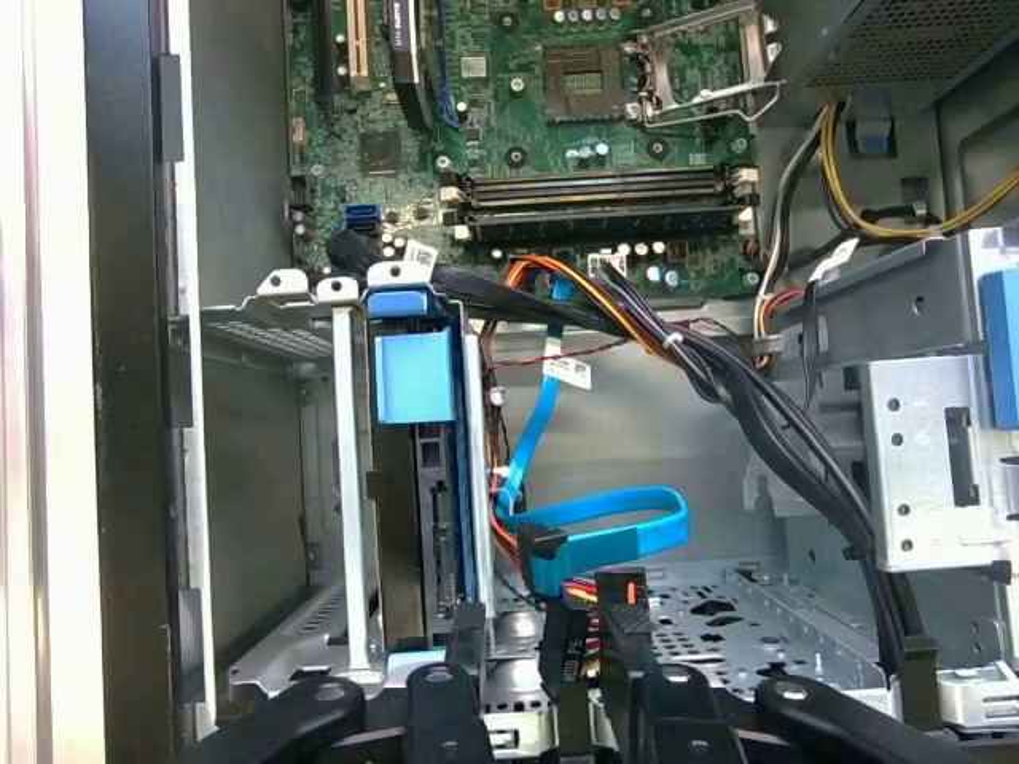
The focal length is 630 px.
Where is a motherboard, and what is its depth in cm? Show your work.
Location: (472, 128)
Endpoints: (292, 150), (752, 150)
Span in pixels = 752 − 292 = 460 px
True span ≈ 24.3 cm
Depth = focal length × true span / span in pixels = 630 × 24.3 / 460 = 33.3 cm
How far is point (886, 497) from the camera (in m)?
0.18
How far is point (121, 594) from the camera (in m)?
0.17
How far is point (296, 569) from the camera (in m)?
0.30
